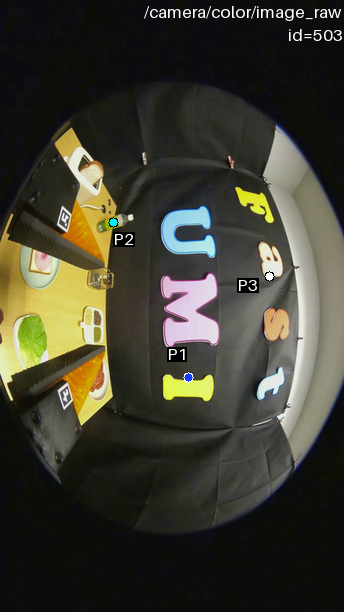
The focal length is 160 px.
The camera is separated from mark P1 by 0.752 meters.
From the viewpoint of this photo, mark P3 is 0.713 meters away.
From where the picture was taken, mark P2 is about 0.613 meters away.
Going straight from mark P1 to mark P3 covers 0.789 meters.
